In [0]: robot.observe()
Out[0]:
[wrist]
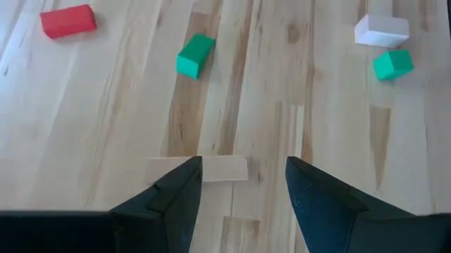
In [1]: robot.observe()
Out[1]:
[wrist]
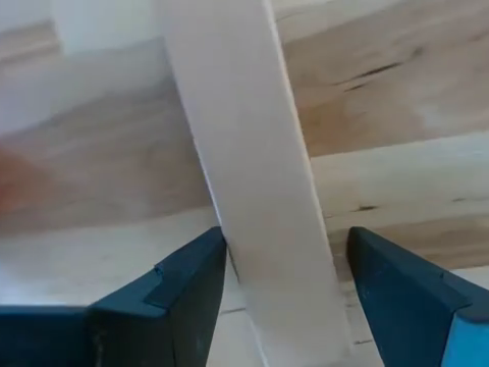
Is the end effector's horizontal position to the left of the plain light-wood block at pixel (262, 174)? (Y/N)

N

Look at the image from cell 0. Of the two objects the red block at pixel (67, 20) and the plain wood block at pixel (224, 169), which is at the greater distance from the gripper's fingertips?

The red block

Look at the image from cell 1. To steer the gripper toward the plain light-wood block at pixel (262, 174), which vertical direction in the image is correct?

Up

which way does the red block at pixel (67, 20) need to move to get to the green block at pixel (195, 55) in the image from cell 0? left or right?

Right

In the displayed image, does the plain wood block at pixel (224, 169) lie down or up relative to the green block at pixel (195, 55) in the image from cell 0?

Down

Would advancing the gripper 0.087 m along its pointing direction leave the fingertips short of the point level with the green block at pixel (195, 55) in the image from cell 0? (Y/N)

Y

